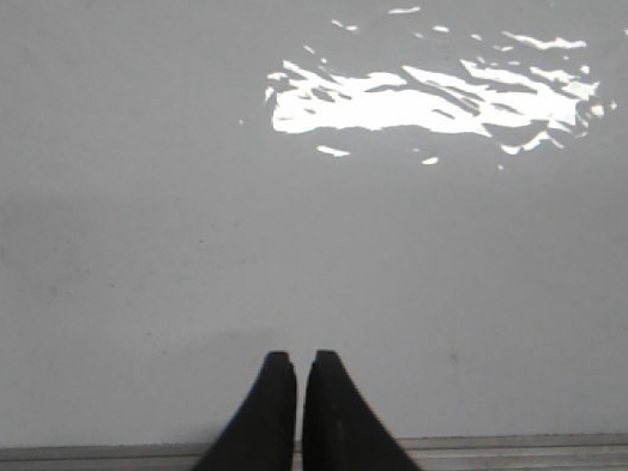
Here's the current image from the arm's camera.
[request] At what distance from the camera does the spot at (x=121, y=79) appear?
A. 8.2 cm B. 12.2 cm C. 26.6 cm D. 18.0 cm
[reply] D. 18.0 cm
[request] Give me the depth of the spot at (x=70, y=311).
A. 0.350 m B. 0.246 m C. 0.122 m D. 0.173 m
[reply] D. 0.173 m
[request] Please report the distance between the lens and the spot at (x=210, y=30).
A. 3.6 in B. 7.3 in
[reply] B. 7.3 in
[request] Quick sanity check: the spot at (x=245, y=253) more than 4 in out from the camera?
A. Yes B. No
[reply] A. Yes
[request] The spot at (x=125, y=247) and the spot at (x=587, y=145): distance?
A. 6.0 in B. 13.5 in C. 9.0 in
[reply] A. 6.0 in
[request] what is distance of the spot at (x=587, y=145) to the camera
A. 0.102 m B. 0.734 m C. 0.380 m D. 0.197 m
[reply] D. 0.197 m
